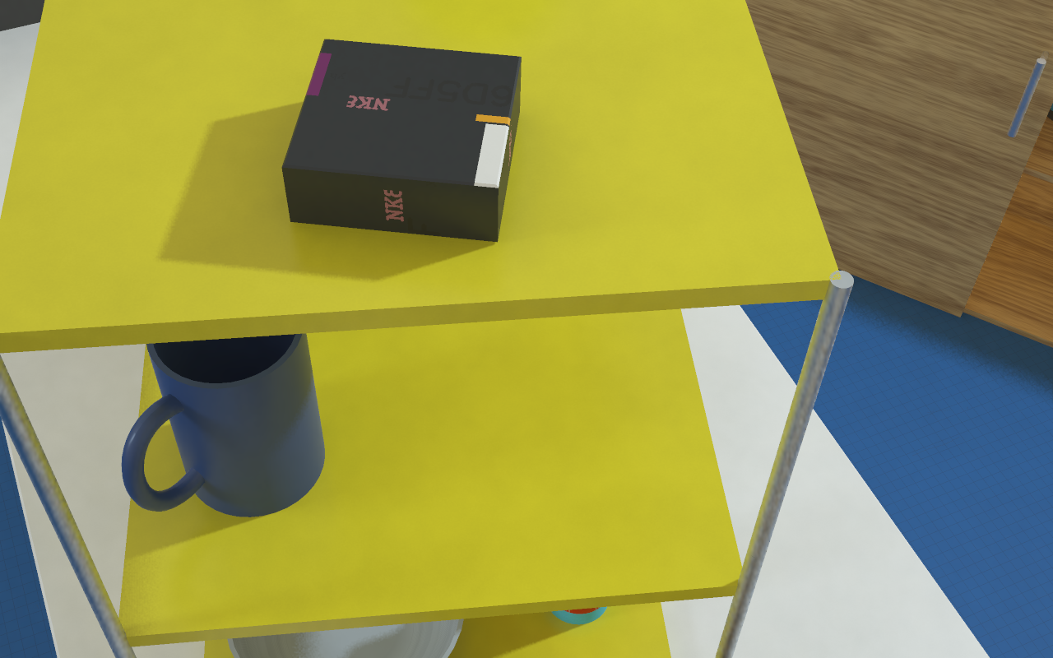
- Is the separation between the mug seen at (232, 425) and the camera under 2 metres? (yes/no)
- yes
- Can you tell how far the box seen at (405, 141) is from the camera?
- Roughly 0.477 metres from the viewpoint.
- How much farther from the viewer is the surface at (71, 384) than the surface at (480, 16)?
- Roughly 0.442 metres farther from the camera.
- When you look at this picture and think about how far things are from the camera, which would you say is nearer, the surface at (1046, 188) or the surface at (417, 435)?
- That would be the surface at (417, 435).
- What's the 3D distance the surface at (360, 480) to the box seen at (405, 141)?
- Straight line: 0.258 metres.
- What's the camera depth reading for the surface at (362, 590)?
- About 0.644 metres from the camera.
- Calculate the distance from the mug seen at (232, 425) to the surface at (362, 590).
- Around 0.106 metres.
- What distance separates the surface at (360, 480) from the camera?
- The depth is 0.684 metres.
